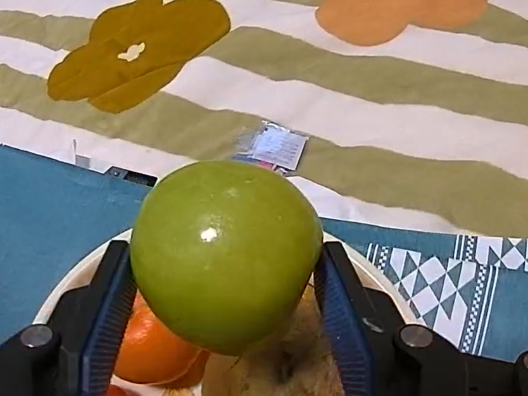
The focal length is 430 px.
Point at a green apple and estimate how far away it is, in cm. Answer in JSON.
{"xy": [227, 242], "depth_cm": 9.2}
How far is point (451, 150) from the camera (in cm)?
41.5
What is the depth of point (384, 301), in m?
0.09
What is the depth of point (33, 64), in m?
0.70
